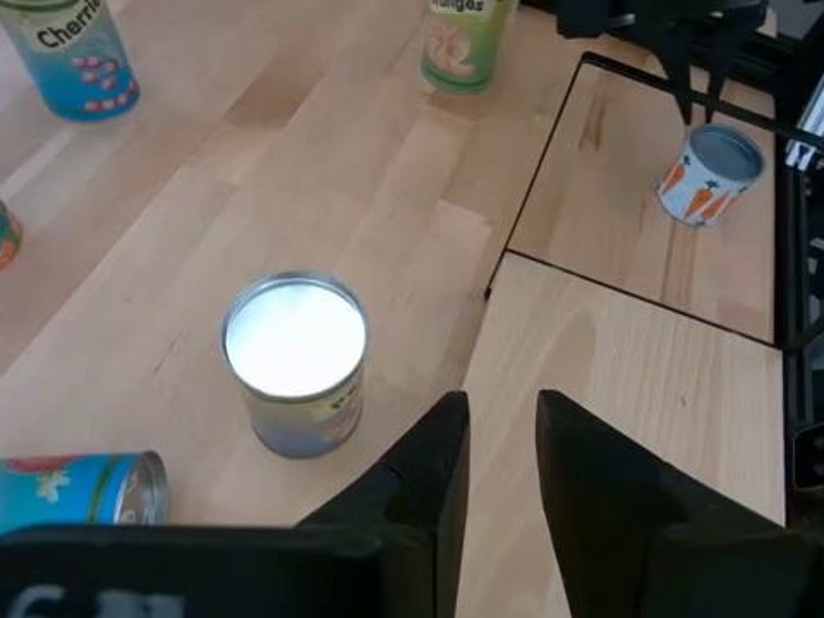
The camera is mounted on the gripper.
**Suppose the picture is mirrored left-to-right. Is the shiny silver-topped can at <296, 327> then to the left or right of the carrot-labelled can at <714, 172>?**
Right

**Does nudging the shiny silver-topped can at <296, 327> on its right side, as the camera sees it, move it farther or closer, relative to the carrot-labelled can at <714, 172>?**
Farther

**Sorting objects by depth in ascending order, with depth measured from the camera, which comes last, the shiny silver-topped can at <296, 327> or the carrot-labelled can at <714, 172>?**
The carrot-labelled can

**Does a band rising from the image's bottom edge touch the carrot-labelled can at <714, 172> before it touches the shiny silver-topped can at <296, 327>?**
No

